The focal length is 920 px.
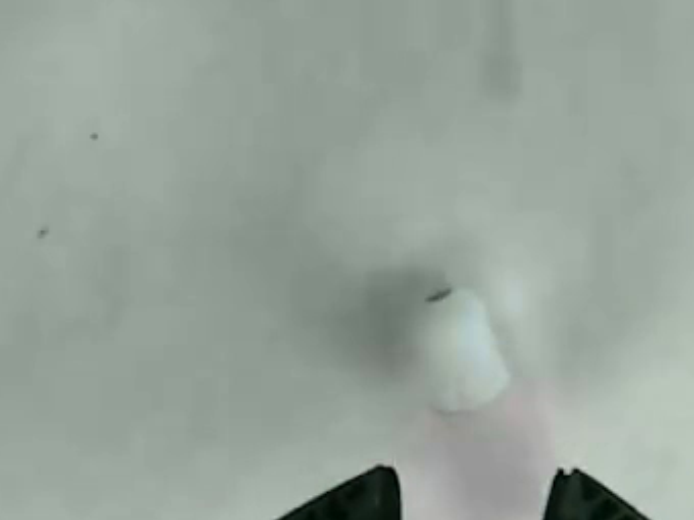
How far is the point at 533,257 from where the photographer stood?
15.9 centimetres

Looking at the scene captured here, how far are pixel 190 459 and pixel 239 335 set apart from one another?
0.096ft

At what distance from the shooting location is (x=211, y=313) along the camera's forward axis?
16.9 cm

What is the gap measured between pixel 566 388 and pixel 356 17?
7.6 centimetres

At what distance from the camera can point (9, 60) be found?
0.156 meters

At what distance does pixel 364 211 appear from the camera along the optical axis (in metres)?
0.159

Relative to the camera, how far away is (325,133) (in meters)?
0.155

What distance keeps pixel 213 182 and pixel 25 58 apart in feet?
0.111

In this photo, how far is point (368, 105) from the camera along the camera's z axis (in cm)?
15.3

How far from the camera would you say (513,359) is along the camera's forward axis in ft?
0.550

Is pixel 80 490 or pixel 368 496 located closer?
pixel 368 496

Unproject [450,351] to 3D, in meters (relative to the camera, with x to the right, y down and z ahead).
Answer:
(0.019, 0.017, 0.165)

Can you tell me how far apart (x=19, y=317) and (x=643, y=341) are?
0.113 m

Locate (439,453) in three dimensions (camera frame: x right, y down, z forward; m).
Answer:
(0.018, 0.038, 0.175)

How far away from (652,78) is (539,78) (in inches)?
0.71

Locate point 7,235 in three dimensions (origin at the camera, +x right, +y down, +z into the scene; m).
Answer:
(-0.058, -0.004, 0.167)

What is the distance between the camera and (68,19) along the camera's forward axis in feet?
0.502

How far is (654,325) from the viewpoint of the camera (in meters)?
0.162

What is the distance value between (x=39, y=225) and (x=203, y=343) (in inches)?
1.33
